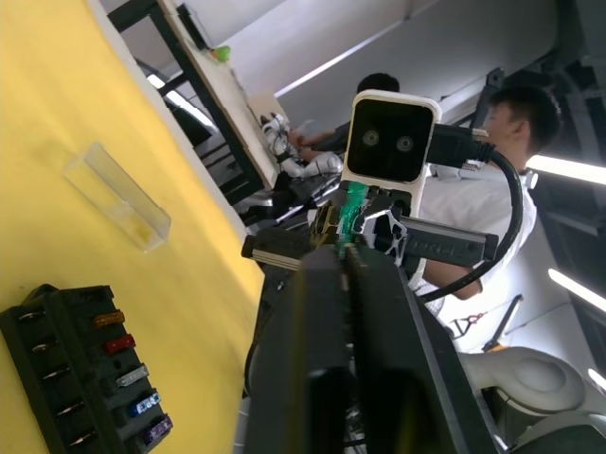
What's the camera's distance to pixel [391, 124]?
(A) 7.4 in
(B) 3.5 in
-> (A) 7.4 in
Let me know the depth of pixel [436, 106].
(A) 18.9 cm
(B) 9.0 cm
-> (A) 18.9 cm
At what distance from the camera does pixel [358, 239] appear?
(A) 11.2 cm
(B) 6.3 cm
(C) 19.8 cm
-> (A) 11.2 cm
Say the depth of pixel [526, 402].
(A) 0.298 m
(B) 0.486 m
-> (A) 0.298 m
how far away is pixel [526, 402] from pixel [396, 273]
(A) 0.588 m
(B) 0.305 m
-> (B) 0.305 m
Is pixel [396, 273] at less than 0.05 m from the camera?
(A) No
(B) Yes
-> (A) No
